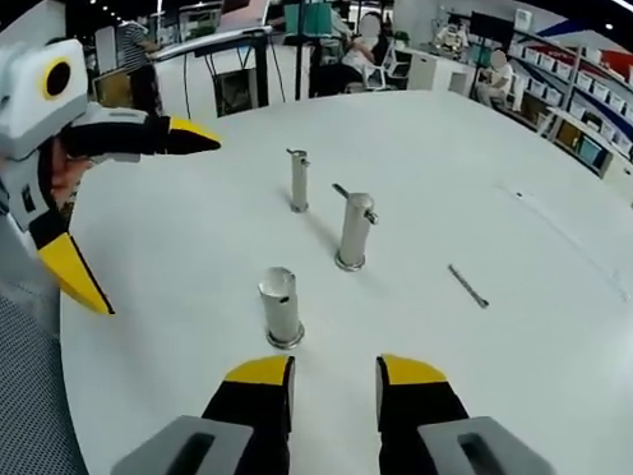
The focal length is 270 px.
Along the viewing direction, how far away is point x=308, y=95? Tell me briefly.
Estimated at 1977 mm.
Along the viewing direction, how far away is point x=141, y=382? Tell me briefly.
Estimated at 139 mm.
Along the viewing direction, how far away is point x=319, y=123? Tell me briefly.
Estimated at 455 mm.
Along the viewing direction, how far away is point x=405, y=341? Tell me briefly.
Estimated at 177 mm.
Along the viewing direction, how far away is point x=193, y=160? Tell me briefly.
Estimated at 350 mm.
